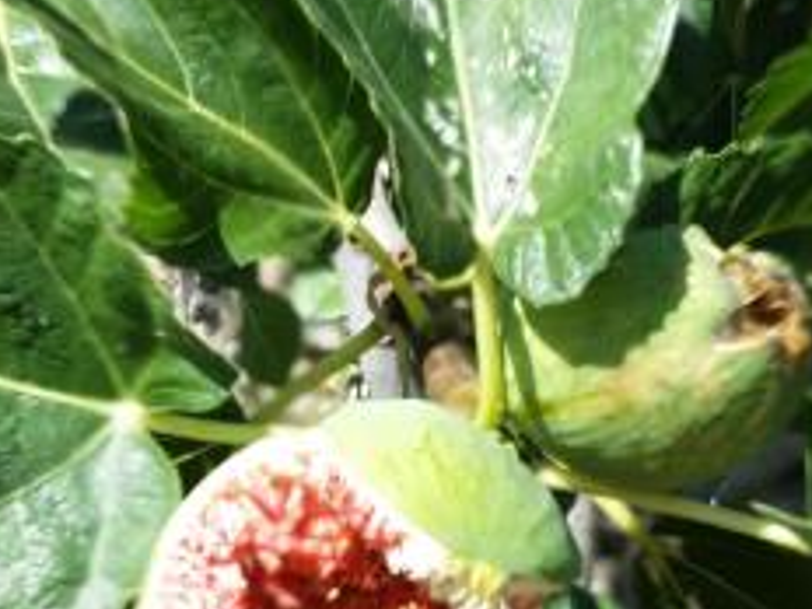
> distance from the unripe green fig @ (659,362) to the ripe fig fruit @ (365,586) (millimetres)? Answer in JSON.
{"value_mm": 50}
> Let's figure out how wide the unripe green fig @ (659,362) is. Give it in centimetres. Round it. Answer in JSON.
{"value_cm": 4}
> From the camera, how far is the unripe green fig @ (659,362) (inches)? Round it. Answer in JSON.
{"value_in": 16}
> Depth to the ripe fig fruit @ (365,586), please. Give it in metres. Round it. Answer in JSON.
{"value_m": 0.40}
